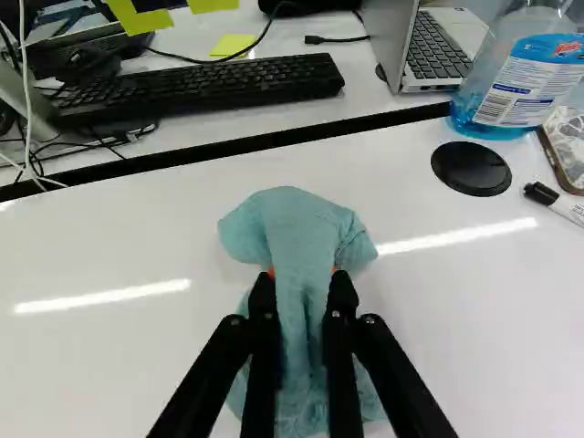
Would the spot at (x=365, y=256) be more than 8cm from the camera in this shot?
Yes
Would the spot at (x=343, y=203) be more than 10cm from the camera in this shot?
Yes
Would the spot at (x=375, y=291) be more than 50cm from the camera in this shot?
No
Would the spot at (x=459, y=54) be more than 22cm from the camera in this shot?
Yes
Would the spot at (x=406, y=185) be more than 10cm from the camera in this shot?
Yes
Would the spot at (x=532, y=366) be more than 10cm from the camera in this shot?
Yes
